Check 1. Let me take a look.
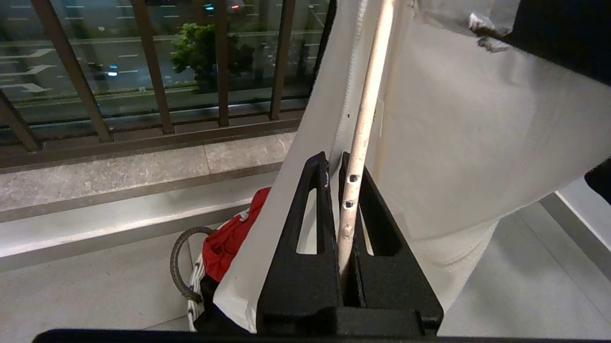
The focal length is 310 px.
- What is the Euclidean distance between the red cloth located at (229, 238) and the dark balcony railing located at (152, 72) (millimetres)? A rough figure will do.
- Approximately 352 mm
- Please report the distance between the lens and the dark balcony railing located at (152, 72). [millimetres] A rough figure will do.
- Approximately 594 mm
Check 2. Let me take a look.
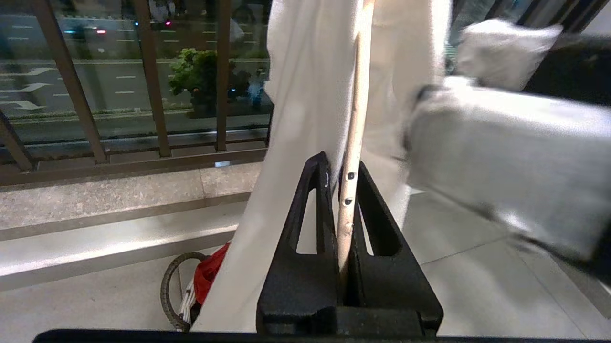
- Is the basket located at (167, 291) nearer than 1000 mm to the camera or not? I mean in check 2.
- Yes
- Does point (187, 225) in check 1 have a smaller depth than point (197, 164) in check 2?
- No
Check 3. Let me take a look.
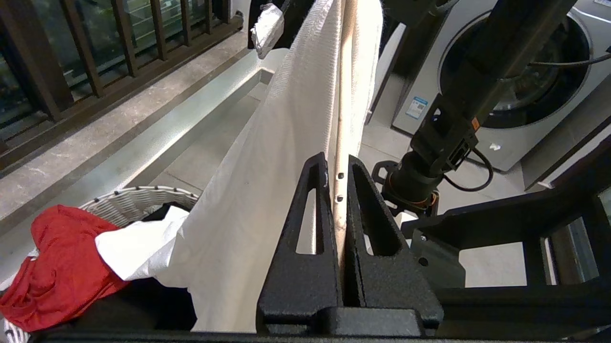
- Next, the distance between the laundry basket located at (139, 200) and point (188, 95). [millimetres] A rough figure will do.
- Approximately 494 mm
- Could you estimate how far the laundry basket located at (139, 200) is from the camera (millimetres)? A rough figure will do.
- Approximately 701 mm
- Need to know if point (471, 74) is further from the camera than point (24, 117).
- No
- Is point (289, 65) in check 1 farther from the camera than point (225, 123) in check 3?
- No
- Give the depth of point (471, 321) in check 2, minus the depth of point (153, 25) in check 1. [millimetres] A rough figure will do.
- 411 mm
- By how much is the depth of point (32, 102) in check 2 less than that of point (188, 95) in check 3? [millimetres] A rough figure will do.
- 507 mm
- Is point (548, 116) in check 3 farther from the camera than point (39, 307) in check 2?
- Yes
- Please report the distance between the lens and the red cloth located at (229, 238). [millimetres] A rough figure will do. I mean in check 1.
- Approximately 591 mm
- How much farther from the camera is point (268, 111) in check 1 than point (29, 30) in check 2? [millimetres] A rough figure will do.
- 342 mm
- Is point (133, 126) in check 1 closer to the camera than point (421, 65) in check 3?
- Yes
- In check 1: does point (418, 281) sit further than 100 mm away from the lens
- No
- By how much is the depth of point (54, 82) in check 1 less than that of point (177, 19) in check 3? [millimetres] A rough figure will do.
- 489 mm
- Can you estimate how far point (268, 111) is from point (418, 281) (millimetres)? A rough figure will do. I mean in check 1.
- Approximately 769 mm
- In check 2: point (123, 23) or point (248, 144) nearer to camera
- Point (123, 23)
